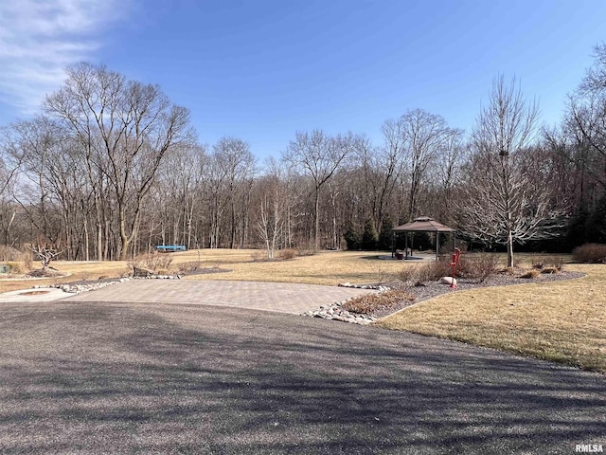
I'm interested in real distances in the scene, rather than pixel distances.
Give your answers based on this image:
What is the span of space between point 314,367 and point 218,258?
23.8m

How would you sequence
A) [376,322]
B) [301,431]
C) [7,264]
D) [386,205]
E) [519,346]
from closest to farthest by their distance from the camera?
[301,431] < [519,346] < [376,322] < [7,264] < [386,205]

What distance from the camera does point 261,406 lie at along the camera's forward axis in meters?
2.91

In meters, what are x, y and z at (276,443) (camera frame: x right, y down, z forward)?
(-0.17, 1.42, 2.36)

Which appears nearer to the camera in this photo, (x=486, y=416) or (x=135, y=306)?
(x=486, y=416)

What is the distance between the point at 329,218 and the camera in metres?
46.0

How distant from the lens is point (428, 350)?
180 inches

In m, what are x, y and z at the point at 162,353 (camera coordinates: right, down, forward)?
(-1.71, 1.52, 4.36)

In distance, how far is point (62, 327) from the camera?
5.68 m

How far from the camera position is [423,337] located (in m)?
5.25

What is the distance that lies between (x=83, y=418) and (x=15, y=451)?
1.49 ft

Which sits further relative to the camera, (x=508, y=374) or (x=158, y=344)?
(x=158, y=344)

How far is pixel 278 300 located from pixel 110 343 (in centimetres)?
407

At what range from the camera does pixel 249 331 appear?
213 inches

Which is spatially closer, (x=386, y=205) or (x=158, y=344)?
(x=158, y=344)

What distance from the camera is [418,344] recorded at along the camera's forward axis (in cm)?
486

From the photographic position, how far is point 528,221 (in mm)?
15805

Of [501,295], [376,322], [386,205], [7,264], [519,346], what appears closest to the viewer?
[519,346]

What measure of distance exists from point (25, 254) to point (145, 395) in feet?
62.9

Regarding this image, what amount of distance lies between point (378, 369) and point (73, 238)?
40091 mm

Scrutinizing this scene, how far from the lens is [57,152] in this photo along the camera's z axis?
32.4 meters

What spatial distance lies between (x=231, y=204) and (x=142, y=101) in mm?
21359

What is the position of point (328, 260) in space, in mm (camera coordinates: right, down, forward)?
(1624, 2115, 23219)
